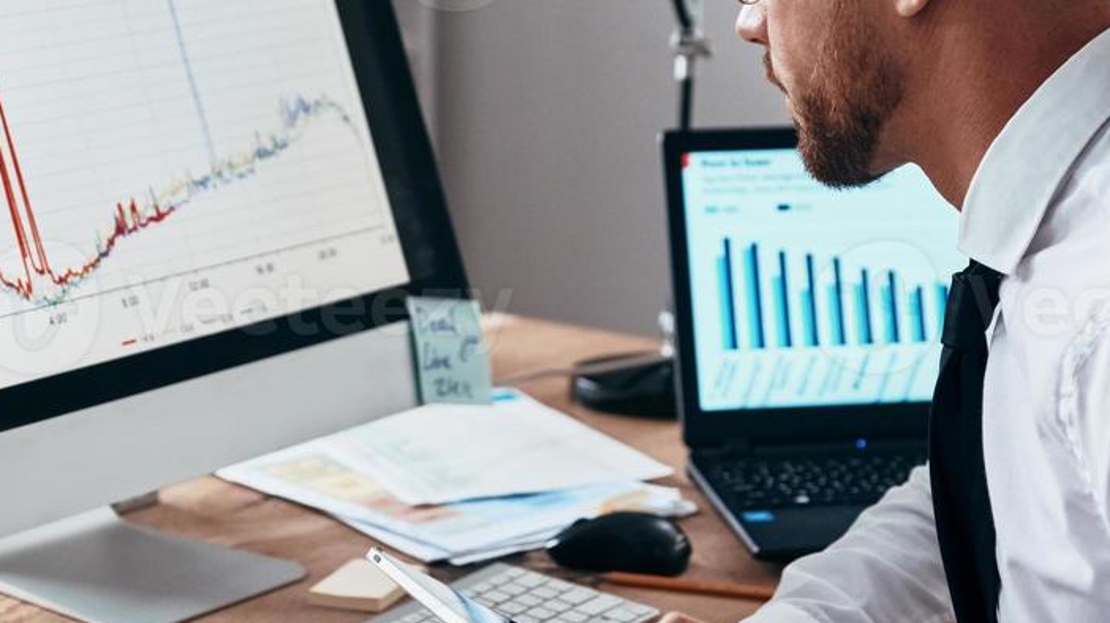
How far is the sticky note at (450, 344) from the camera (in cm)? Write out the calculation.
Opposite edges: (450, 298), (450, 404)
Real size across the view ≈ 8.1 cm
Size in pixels = 404 - 298 = 106 px
Focal length ≈ 2160 px
Distance from the camera = focal length * real size / size in pixels = 2160 * 8.1 / 106 = 165.1 cm
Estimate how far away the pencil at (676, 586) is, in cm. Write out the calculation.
Opposite edges: (600, 577), (772, 593)
Real size across the view ≈ 12.2 cm
Size in pixels = sqrt((772 - 600)^2 + (593 - 577)^2) = 173 px
Distance from the camera = focal length * real size / size in pixels = 2160 * 12.2 / 173 = 152.3 cm
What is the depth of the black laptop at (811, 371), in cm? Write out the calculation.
Opposite edges: (784, 126), (784, 563)
Real size across the view ≈ 36.1 cm
Size in pixels = 563 - 126 = 437 px
Distance from the camera = focal length * real size / size in pixels = 2160 * 36.1 / 437 = 178.4 cm
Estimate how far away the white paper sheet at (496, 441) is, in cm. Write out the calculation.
Opposite edges: (323, 443), (670, 474)
Real size across the view ≈ 28.8 cm
Size in pixels = sqrt((670 - 323)^2 + (474 - 443)^2) = 348 px
Distance from the camera = focal length * real size / size in pixels = 2160 * 28.8 / 348 = 178.8 cm
